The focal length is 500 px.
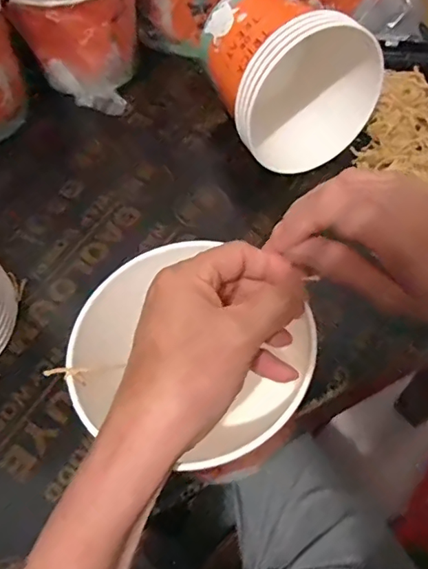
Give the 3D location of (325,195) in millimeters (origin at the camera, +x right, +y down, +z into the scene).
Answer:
(63, -50, 281)

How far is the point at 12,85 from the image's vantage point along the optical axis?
0.633 m

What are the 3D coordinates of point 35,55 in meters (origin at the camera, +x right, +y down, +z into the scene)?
(-0.225, -0.290, 0.650)

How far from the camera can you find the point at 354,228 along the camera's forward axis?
282mm

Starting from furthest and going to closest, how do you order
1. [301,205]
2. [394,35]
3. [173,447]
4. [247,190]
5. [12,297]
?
[394,35]
[247,190]
[12,297]
[301,205]
[173,447]

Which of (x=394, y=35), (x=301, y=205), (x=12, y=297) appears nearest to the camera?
(x=301, y=205)

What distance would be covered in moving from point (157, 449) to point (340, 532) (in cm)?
40.5

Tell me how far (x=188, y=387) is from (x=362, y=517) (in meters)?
0.432

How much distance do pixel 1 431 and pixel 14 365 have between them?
0.204 ft

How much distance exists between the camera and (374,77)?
1.724 feet

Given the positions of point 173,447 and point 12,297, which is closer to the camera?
point 173,447

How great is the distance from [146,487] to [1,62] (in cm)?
55.4

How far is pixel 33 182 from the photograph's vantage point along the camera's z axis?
627 millimetres

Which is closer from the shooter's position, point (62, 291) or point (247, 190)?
point (62, 291)

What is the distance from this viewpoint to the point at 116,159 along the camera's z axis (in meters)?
0.632

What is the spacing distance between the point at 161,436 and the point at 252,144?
38.1cm

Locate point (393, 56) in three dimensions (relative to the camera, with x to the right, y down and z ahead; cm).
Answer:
(25.2, -31.9, 69.5)

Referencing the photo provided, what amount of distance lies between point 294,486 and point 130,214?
0.378 metres

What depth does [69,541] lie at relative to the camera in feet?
0.778

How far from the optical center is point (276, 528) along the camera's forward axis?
594 millimetres

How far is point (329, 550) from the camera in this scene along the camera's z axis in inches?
21.84

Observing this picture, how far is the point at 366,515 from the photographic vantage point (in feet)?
1.909

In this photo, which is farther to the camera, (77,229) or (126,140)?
(126,140)
